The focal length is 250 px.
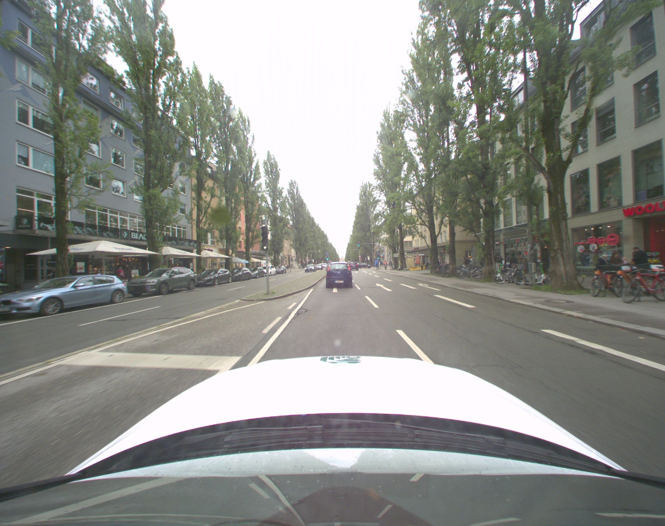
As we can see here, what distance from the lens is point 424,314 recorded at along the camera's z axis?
7112 mm

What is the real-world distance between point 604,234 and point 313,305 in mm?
22556

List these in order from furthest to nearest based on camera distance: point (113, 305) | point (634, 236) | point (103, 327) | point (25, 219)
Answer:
point (25, 219), point (634, 236), point (113, 305), point (103, 327)

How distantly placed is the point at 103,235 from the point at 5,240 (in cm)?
557

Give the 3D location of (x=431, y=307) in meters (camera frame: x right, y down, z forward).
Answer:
(3.18, 1.52, 8.43)

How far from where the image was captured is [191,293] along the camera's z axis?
15.1 metres

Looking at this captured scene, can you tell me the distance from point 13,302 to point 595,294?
20884 mm

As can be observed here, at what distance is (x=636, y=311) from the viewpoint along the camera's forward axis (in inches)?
265

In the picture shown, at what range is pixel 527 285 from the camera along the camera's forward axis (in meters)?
13.2

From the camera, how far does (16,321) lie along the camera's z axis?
8.52m

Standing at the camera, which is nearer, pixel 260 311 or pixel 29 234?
pixel 260 311

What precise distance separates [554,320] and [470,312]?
184cm

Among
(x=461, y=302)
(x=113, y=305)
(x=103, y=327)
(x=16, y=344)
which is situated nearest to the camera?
(x=16, y=344)

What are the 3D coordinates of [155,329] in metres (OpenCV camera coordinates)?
(-4.25, 1.58, 5.82)

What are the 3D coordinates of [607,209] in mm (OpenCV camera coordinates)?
(16967, -3190, 15636)

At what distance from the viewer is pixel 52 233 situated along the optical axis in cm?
1750

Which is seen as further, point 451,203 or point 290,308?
point 451,203

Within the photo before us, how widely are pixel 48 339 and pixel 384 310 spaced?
8476 millimetres

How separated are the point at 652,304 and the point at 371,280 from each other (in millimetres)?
14917

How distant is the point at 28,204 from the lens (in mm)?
20251

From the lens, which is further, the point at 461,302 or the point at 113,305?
the point at 113,305

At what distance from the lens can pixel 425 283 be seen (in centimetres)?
1734

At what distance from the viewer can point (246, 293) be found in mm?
13942
